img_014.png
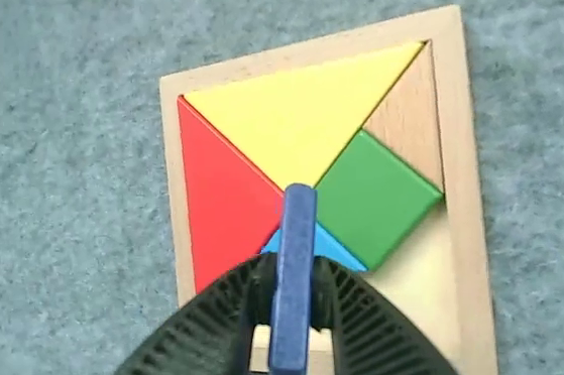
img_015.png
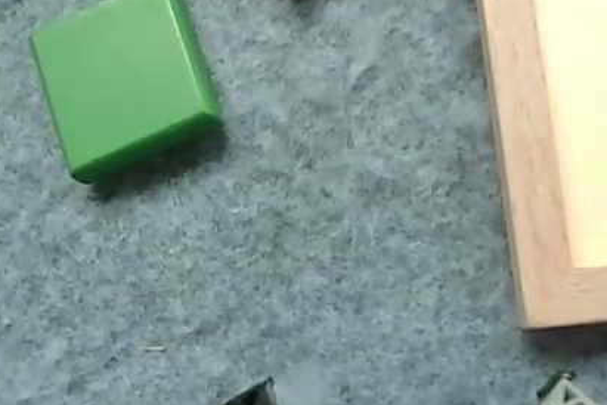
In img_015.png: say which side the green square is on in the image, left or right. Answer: Left
